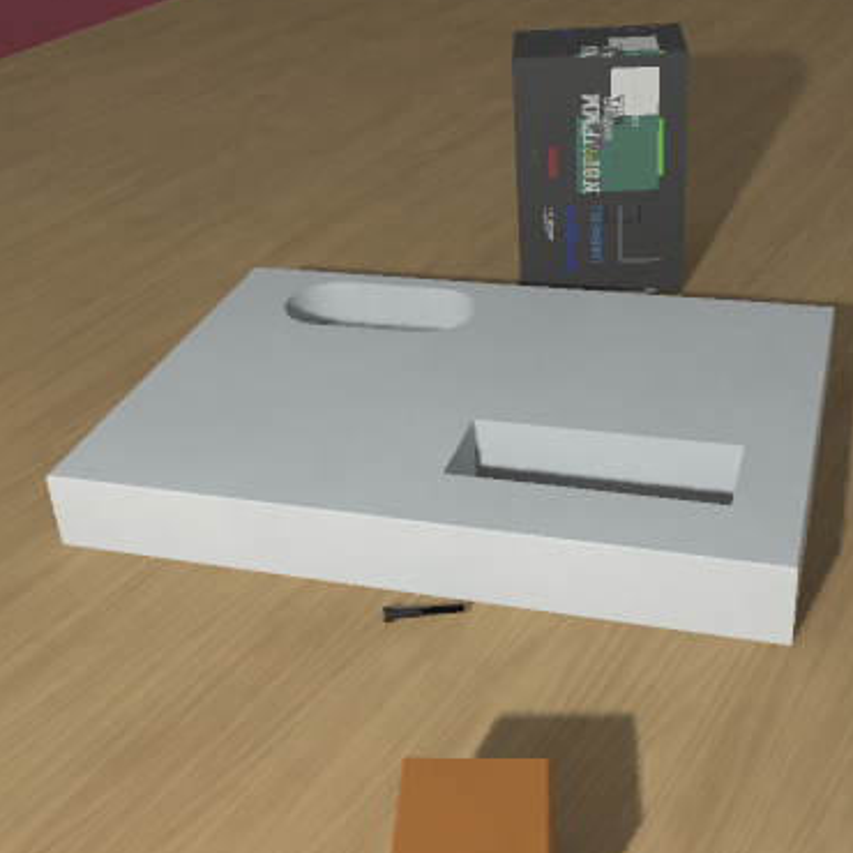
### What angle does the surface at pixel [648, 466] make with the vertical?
approx. 0°

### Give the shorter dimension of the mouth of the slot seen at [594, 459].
approx. 0.031m

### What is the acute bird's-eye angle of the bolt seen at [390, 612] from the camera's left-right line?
approx. 2°

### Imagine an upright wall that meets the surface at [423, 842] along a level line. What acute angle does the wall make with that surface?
approx. 90°

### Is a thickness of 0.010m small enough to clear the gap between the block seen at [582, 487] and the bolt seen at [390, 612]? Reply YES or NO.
NO

